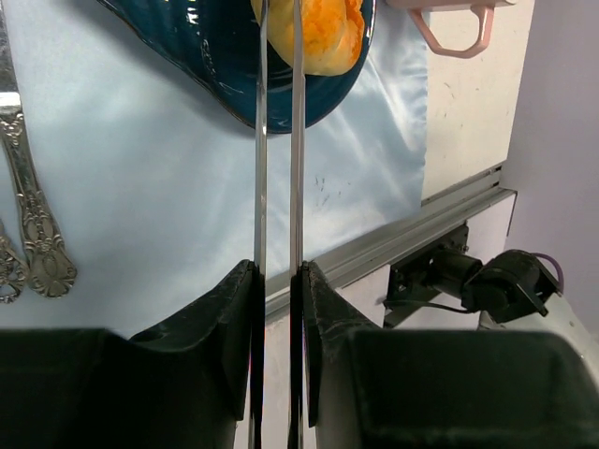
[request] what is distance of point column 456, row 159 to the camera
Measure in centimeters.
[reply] 52 centimeters
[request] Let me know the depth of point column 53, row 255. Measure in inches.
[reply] 9 inches
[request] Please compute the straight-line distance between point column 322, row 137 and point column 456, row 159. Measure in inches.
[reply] 11 inches
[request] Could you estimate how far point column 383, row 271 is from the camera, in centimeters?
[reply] 47 centimeters
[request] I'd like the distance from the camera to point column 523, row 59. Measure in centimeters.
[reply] 57 centimeters
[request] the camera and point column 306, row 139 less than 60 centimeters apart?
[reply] yes
